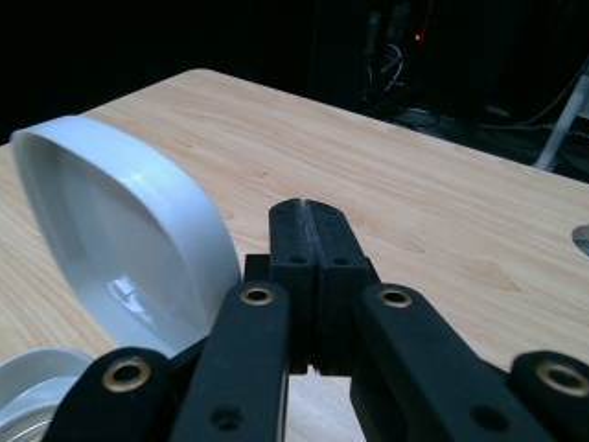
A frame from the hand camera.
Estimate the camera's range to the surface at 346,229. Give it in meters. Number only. 0.094
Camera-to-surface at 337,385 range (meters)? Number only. 0.233
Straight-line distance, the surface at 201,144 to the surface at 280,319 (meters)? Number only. 0.392
